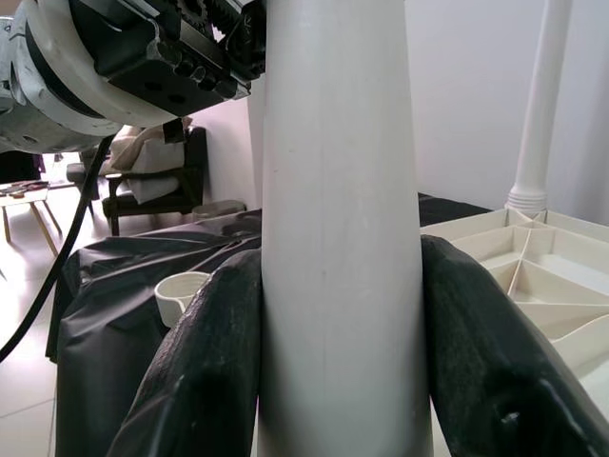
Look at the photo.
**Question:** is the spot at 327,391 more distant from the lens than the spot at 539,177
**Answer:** no

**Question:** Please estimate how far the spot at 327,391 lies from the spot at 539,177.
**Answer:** 578 mm

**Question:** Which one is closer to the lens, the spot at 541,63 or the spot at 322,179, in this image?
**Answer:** the spot at 322,179

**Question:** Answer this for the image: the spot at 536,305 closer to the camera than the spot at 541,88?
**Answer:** yes

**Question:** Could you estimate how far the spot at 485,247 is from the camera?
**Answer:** 474 mm

